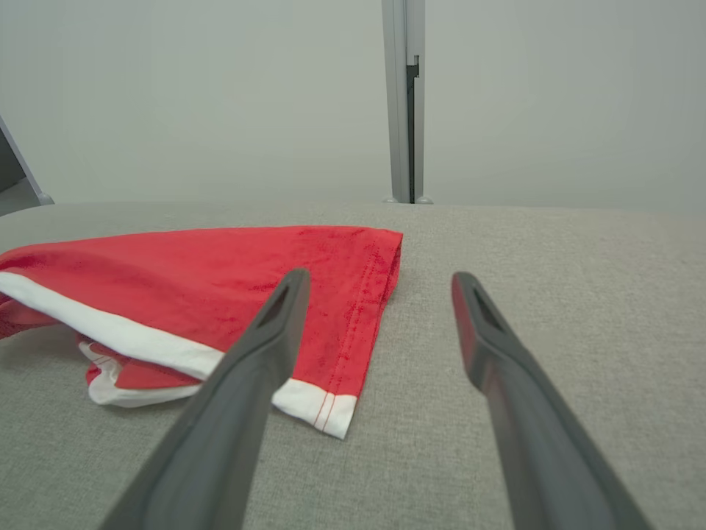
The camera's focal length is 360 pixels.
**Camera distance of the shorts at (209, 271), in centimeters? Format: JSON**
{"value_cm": 23.5}

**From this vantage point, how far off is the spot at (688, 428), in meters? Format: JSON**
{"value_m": 0.166}

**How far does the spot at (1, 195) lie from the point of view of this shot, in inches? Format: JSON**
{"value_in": 71.5}

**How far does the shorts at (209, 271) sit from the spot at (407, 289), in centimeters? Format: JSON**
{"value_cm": 14.0}

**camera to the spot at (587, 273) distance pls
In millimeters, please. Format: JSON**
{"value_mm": 274}

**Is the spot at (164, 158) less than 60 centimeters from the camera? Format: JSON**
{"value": false}

